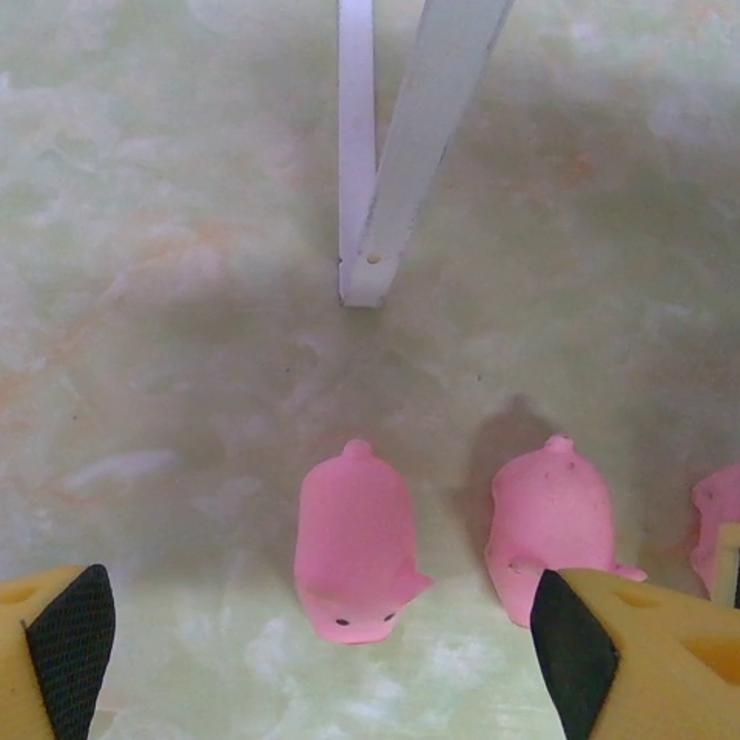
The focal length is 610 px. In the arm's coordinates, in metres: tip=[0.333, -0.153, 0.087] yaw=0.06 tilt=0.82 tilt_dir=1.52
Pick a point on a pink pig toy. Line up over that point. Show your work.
Pink pig toy: pixel (356, 577)
Spot straight below the gripper: (300, 558)
Offset right in the picture ≈ 0.013 m
Offset up in the picture ≈ -0.004 m
Picture right, in the arm's axes = (cos(yaw), sin(yaw)) = (cos(0.06), sin(0.06)) = (0.998, 0.060)
Picture up, in the arm's axes = (-sin(yaw), cos(yaw)) = (-0.060, 0.998)
Move = offset right · picture right + offset up · picture up = 0.013 · (0.998, 0.060) + (-0.004) · (-0.060, 0.998) = (0.013, -0.003) m
New position = tip + move = (0.333, -0.153) + (0.013, -0.003) = (0.346, -0.156) m
Distance to move = √(0.013² + (-0.003)²) = 0.013 m
Lined up to begin with (within 0.02 m)? 0.013 < 0.02, so yes
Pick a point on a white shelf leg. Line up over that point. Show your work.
White shelf leg: pixel (381, 201)
Spot straight below the gripper: (300, 558)
Offset right in the picture ≈ 0.012 m
Offset up in the picture ≈ 0.071 m
Picture right, in the arm's axes = (cos(yaw), sin(yaw)) = (cos(0.06), sin(0.06)) = (0.998, 0.060)
Picture up, in the arm's axes = (-sin(yaw), cos(yaw)) = (-0.060, 0.998)
Move = offset right · picture right + offset up · picture up = 0.012 · (0.998, 0.060) + 0.071 · (-0.060, 0.998) = (0.008, 0.072) m
New position = tip + move = (0.333, -0.153) + (0.008, 0.072) = (0.341, -0.081) m
Distance to move = √(0.008² + 0.072²) = 0.072 m
Lined up to begin with (within 0.02 m)? 0.072 ≥ 0.02, so no
